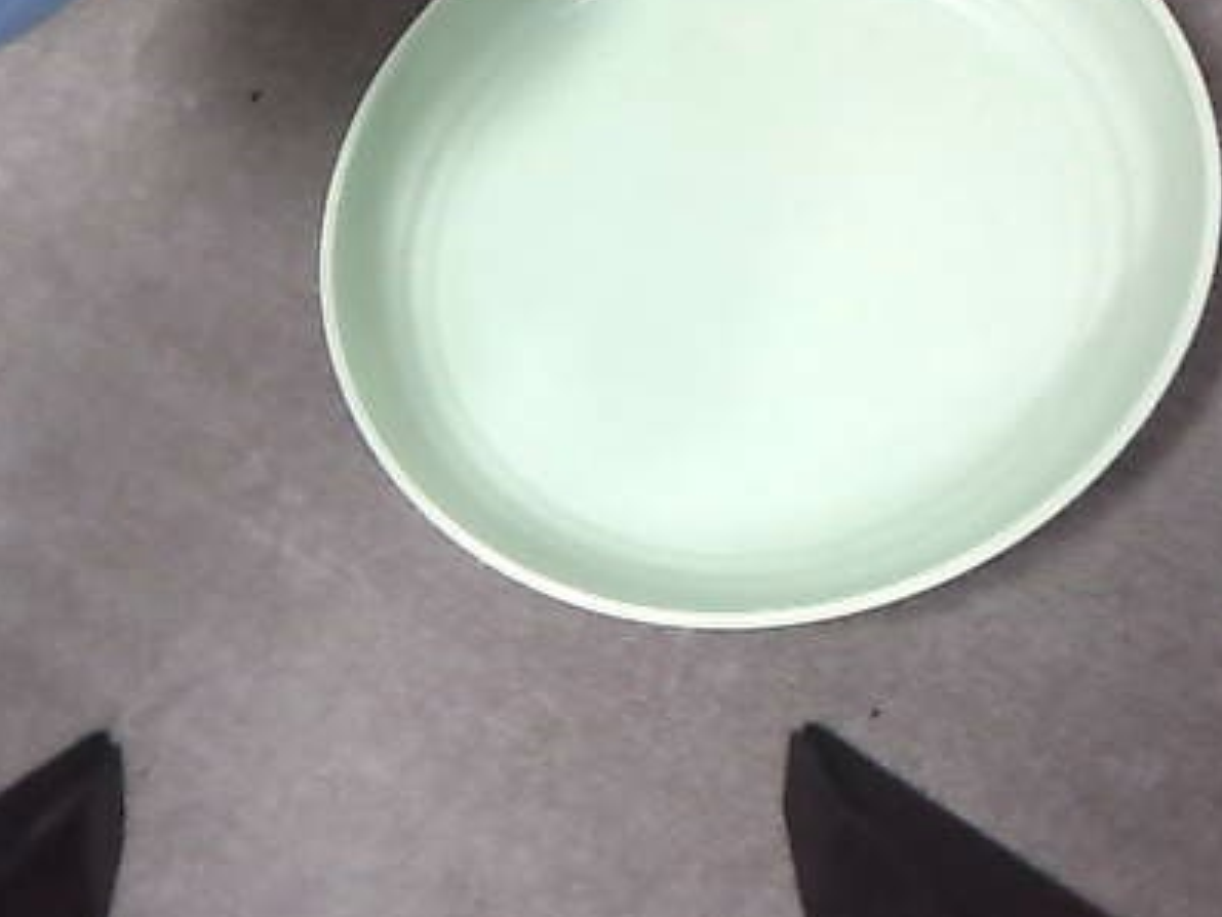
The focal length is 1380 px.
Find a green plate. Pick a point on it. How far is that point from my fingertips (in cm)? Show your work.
Where the fingertips would meet: at (460, 775), depth ≈ 12.3 cm
Green plate: at (771, 232), depth ≈ 33.7 cm
Forward = object depth - fingertip depth = 33.7 - 12.3 = 21.4 cm
Right of the fingertips ≈ 7.7 cm
Down from the fingertips ≈ -8.1 cm
Total distance = √(forward² + right² + down²) = √(21.4² + 7.7² + (-8.1)²) = 24.1 cm
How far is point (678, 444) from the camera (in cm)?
32.6
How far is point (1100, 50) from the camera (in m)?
0.314
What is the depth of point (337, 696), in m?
0.334
